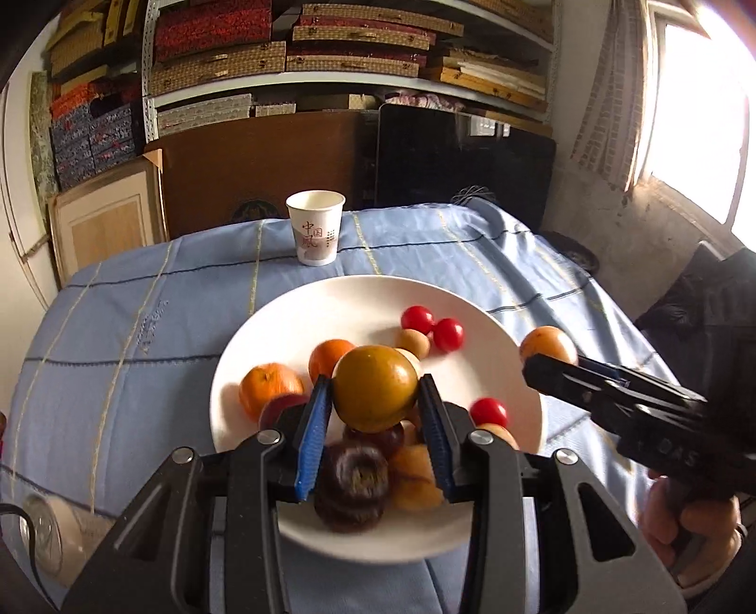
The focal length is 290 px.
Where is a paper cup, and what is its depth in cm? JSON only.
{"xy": [315, 228], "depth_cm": 32.9}
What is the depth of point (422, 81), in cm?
92.5
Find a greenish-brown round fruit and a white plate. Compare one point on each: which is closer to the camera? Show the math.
Greenish-brown round fruit: pixel (376, 388), depth ≈ 10.7 cm
White plate: pixel (293, 326), depth ≈ 26.0 cm
Comparison: 10.7 < 26.0
Answer: greenish-brown round fruit
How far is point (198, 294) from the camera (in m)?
0.313
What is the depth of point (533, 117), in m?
1.116
